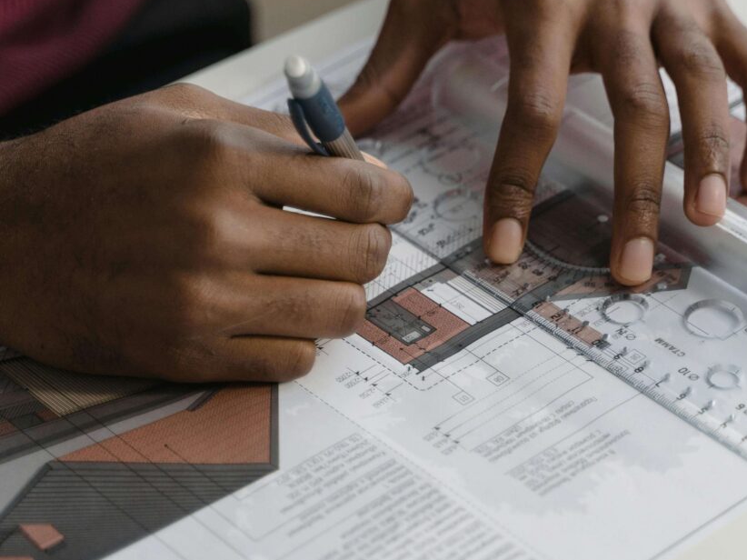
Where along the depth axis is the transparent plastic ruler, counting from the camera?
~56.4 cm
